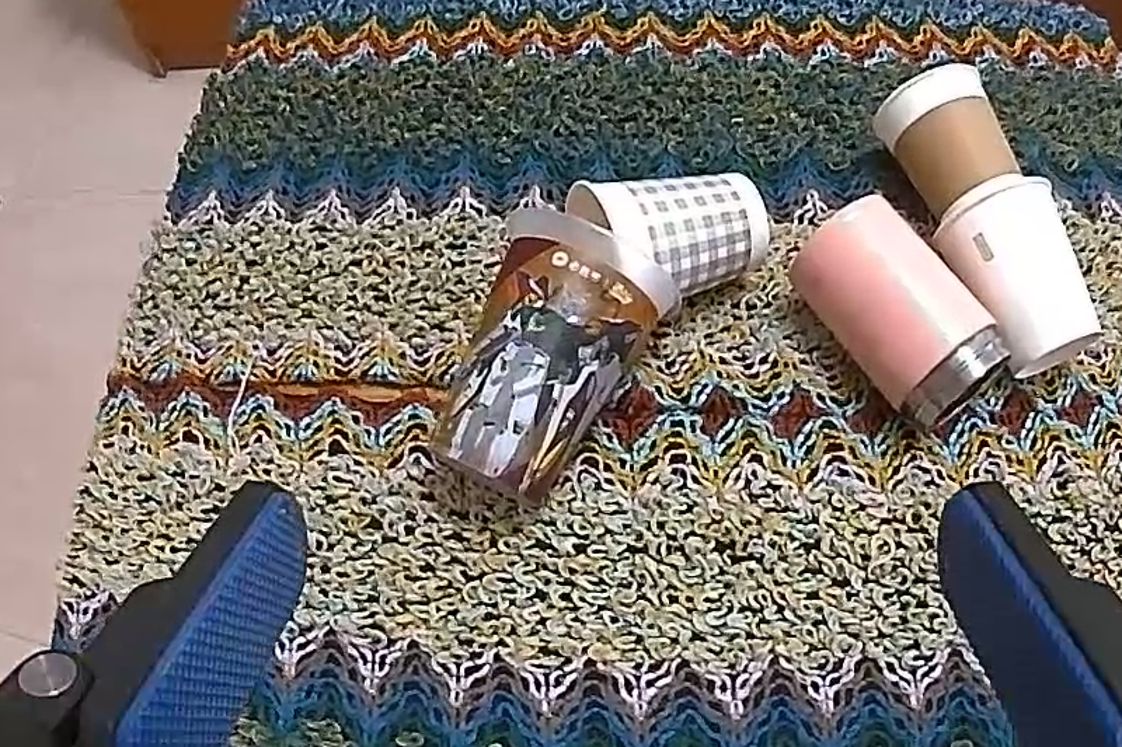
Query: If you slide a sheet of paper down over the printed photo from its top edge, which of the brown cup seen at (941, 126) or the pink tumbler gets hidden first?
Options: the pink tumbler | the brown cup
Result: the brown cup
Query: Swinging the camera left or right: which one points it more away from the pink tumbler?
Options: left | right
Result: left
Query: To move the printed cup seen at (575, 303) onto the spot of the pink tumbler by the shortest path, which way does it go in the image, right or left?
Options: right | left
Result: right
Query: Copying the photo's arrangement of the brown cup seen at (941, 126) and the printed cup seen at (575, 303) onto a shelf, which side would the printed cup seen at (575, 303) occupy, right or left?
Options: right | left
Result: left
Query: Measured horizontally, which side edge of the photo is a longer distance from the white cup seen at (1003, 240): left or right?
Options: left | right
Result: left
